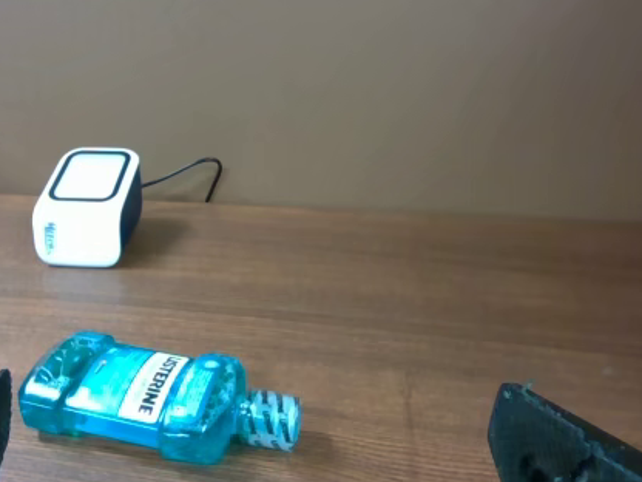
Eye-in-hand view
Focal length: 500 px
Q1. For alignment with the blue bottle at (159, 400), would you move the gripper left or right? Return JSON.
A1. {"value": "left"}

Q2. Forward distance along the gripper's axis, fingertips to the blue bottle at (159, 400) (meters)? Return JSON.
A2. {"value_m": 0.143}

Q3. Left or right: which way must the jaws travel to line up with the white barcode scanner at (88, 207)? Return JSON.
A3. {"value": "left"}

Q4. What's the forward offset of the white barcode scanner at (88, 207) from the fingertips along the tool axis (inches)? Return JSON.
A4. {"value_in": 14.7}

